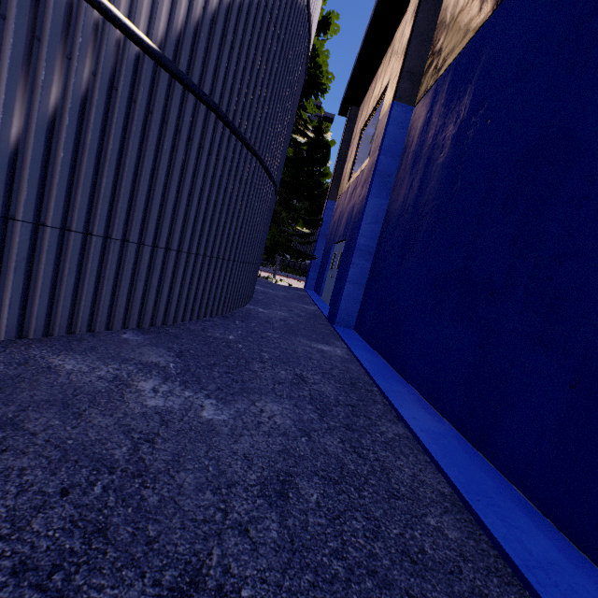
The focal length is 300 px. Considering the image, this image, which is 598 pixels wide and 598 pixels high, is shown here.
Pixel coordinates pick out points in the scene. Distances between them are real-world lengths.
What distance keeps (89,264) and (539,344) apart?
3838mm

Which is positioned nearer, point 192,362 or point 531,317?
point 531,317

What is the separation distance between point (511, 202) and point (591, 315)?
4.52 feet

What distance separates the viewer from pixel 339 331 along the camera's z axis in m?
6.36

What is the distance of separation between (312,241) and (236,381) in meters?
12.2

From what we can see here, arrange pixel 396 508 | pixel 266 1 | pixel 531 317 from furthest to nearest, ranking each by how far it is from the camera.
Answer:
pixel 266 1
pixel 531 317
pixel 396 508

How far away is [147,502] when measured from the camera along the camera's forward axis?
1311 millimetres

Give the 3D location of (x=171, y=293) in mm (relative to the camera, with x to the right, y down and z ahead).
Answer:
(-1643, -66, 3852)

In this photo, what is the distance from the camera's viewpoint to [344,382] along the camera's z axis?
343cm

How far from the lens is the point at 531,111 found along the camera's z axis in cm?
281

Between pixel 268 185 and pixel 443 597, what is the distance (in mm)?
6155

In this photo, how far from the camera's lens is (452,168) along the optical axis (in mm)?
4059

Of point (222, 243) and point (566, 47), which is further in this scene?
point (222, 243)

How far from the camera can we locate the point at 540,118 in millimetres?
2666

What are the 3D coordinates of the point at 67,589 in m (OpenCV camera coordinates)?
(-0.73, 0.91, 0.94)

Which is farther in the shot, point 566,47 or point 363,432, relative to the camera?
point 566,47

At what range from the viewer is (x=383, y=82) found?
35.3 ft

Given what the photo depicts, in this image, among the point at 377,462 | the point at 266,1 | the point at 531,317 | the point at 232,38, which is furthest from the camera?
the point at 266,1

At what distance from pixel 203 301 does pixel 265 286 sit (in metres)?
8.24

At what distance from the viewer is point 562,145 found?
7.73ft

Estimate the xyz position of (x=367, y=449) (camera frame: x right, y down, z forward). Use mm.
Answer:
(497, 1091, 2162)

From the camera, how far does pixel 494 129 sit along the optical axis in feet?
10.9

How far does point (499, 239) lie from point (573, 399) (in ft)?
5.08
